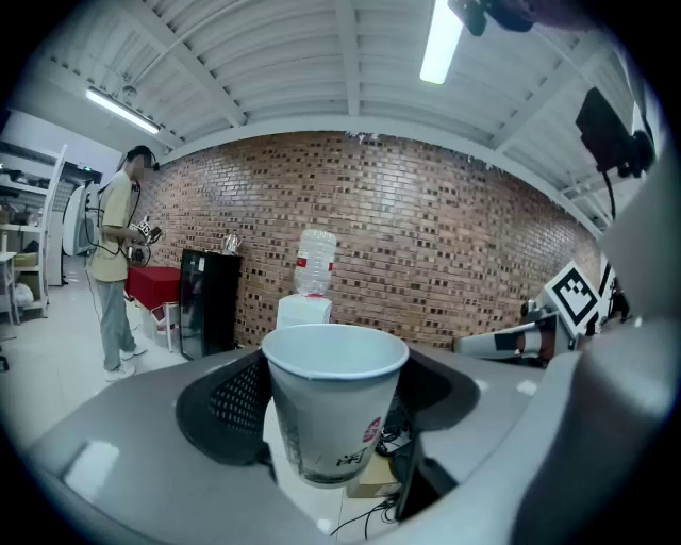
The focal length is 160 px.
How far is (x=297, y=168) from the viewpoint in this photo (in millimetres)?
1362

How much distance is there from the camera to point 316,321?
0.929 meters

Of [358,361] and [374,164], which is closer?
[358,361]

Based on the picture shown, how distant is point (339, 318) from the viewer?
1.337m

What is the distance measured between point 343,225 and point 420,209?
68.9 cm

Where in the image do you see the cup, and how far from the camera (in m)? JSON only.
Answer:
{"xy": [335, 410], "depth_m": 0.060}

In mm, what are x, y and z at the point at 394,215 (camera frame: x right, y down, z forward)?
(461, -474, 1274)

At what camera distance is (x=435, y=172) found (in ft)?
4.016

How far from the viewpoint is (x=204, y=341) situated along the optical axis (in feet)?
3.409

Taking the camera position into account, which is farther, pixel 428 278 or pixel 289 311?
pixel 428 278

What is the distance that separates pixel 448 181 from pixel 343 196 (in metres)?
1.004

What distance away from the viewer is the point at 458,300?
4.011 ft

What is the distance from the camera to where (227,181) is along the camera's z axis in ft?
4.763

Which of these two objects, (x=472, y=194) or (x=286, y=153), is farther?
(x=286, y=153)

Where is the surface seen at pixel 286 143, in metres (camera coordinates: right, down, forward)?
(-0.550, -1.348, 1.375)

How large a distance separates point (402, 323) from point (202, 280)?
1.655 m

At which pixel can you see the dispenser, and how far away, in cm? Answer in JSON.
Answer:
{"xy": [302, 310], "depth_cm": 93.9}

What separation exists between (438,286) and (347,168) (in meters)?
1.318

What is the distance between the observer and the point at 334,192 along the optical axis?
52.18 inches
